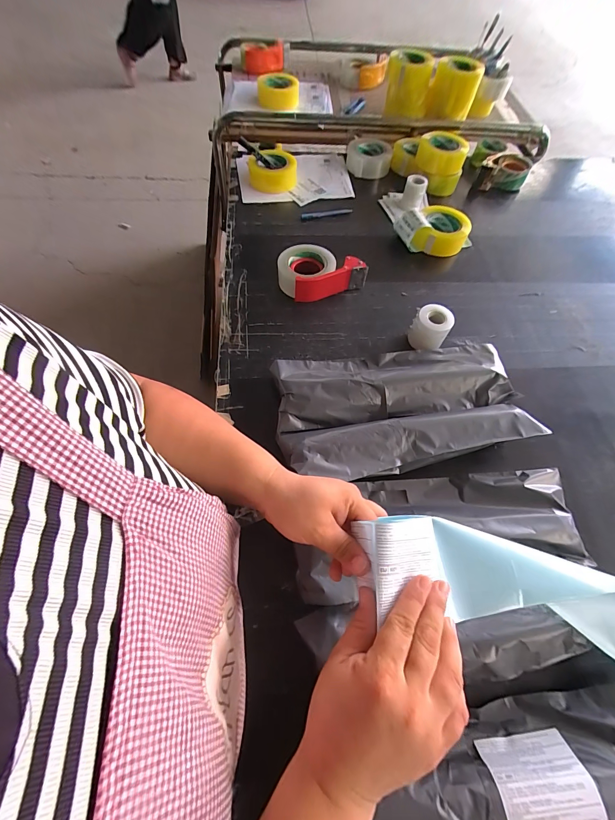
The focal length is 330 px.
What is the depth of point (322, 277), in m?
0.666
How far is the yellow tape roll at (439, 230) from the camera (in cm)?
78.6
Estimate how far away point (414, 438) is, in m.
0.486
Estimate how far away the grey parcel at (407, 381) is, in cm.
57.3
